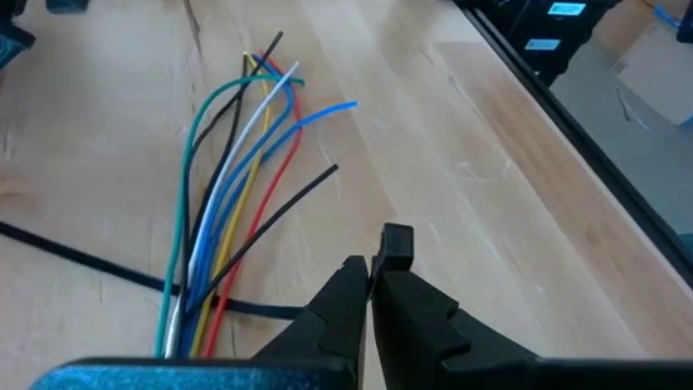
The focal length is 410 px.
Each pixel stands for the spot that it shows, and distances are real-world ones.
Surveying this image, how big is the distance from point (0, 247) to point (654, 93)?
270.2 cm

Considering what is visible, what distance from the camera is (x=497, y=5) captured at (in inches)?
16.99

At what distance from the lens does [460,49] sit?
0.316 meters

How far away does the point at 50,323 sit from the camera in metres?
0.136

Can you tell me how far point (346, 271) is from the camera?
3.62 inches

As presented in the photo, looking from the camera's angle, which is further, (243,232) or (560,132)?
(560,132)

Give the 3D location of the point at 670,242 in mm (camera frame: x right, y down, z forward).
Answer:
(180, 26, 232)

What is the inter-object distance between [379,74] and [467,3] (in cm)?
15.4

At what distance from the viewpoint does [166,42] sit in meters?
0.247

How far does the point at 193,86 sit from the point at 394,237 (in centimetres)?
17.8

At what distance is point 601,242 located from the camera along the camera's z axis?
8.65 inches

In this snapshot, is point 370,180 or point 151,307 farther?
point 370,180

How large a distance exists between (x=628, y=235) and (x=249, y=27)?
0.863 ft

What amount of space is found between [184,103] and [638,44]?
2.683m

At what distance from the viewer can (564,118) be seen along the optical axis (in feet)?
0.937

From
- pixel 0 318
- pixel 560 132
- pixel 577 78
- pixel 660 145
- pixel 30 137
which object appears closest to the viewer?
pixel 0 318

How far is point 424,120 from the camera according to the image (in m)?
0.253

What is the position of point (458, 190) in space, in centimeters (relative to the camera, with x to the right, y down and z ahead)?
(5.9, -0.2, 22.0)

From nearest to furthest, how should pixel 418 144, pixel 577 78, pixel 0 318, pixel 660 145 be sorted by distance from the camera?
pixel 0 318 → pixel 418 144 → pixel 660 145 → pixel 577 78

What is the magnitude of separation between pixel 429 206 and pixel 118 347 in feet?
0.488

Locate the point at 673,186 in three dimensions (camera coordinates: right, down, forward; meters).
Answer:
(1.338, -0.032, 1.720)

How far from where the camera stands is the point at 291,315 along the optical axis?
0.157 meters

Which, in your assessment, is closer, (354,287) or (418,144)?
(354,287)
